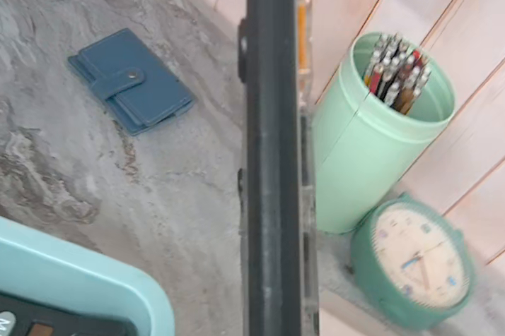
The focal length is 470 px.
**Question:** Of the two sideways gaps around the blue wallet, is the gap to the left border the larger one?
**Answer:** no

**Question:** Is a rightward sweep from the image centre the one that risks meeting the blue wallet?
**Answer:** no

